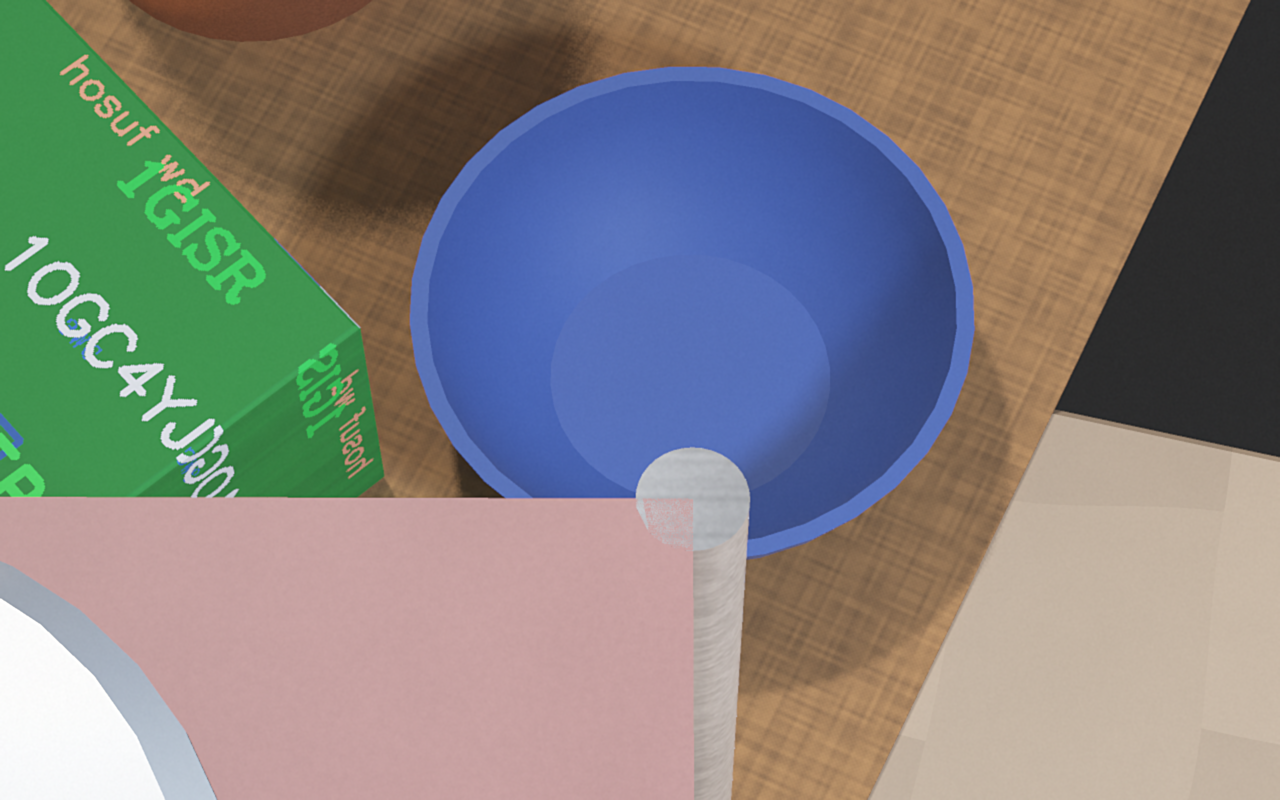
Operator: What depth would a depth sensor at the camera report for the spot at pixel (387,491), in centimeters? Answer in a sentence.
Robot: The spot at pixel (387,491) lies at roughly 58.5 centimetres from the camera.
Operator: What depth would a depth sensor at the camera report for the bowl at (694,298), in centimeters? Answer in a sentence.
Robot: The bowl at (694,298) lies at roughly 59.8 centimetres from the camera.
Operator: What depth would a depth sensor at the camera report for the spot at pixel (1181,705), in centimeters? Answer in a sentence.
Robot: The spot at pixel (1181,705) lies at roughly 56.7 centimetres from the camera.
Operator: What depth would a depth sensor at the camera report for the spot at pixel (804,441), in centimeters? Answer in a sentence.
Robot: The spot at pixel (804,441) lies at roughly 58.5 centimetres from the camera.
